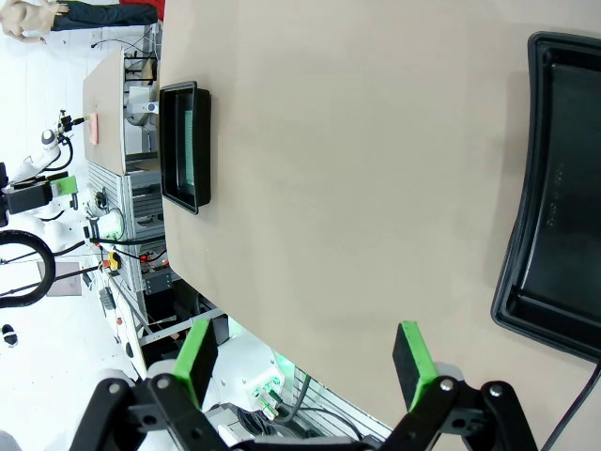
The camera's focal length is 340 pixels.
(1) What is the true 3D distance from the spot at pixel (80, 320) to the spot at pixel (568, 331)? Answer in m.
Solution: The 3D distance between the spot at pixel (80, 320) and the spot at pixel (568, 331) comes to 3.518 metres.
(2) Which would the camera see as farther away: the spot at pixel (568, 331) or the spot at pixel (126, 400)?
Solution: Seen from the camera, of the spot at pixel (568, 331) and the spot at pixel (126, 400) the further one is the spot at pixel (568, 331).
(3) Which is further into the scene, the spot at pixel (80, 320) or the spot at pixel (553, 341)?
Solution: Seen from the camera, of the spot at pixel (80, 320) and the spot at pixel (553, 341) the further one is the spot at pixel (80, 320).
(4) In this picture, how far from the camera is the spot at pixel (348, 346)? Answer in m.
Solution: Judging by eye, the spot at pixel (348, 346) is 0.339 metres from the camera.
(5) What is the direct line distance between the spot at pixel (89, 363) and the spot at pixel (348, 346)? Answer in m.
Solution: From the spot at pixel (89, 363) to the spot at pixel (348, 346) it is 3.580 metres.
